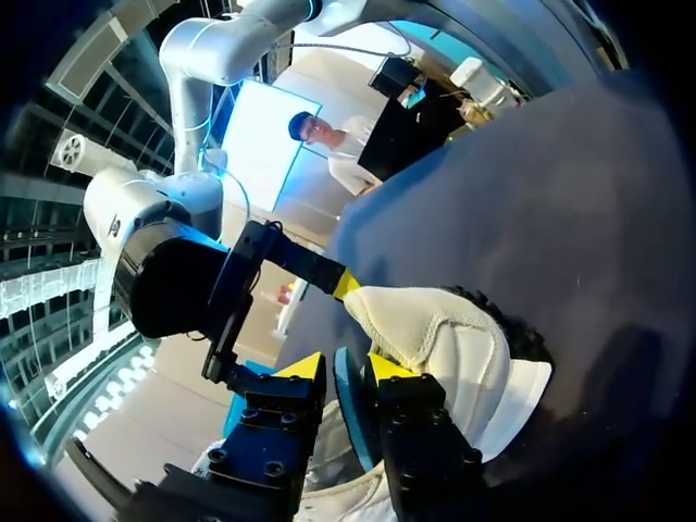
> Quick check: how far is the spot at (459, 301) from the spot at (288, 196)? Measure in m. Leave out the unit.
2.114
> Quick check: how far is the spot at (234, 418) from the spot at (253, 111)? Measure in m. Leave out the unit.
1.841
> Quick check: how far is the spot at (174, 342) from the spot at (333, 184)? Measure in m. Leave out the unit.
2.376
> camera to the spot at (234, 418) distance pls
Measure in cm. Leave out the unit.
35.1
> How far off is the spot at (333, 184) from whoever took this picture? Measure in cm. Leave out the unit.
202.0
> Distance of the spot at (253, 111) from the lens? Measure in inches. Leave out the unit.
53.0
